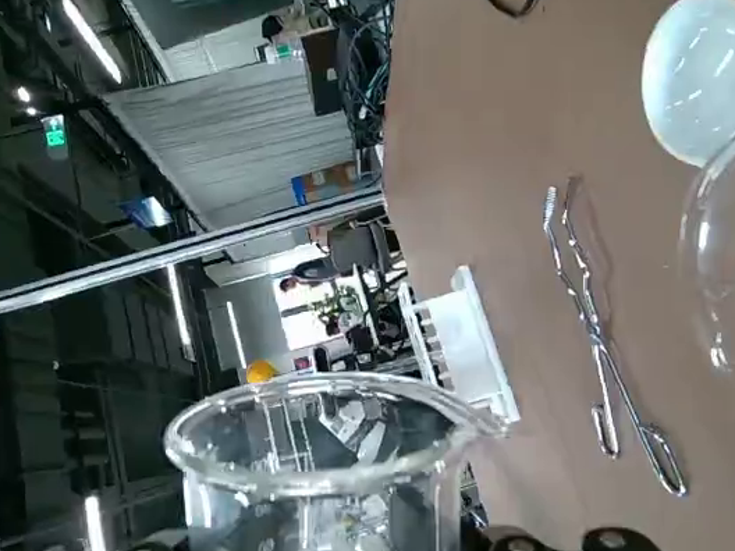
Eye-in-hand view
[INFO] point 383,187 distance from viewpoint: 129.2 cm
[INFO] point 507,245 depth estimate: 56.9 cm
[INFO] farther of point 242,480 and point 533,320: point 533,320
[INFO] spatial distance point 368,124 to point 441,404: 102.8 cm
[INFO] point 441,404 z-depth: 12.2 cm
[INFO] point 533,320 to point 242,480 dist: 49.4 cm
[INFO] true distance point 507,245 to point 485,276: 11.5 cm
